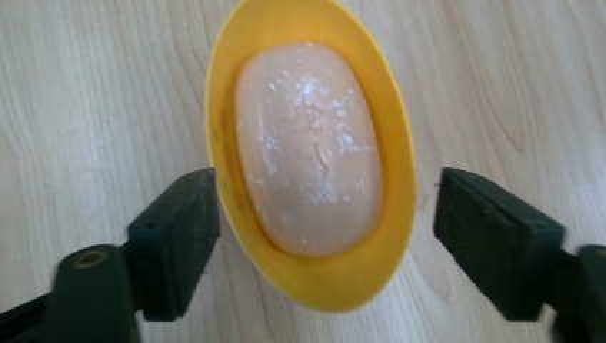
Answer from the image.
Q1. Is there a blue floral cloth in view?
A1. No

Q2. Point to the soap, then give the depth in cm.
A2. (310, 147), 13.1 cm

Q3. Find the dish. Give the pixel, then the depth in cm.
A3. (400, 177), 13.2 cm

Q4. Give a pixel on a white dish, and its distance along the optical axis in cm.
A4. I don't see the white dish anywhere in the frame.

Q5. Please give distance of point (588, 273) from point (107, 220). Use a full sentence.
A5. Between point (588, 273) and point (107, 220), the distance is 19.5 cm.

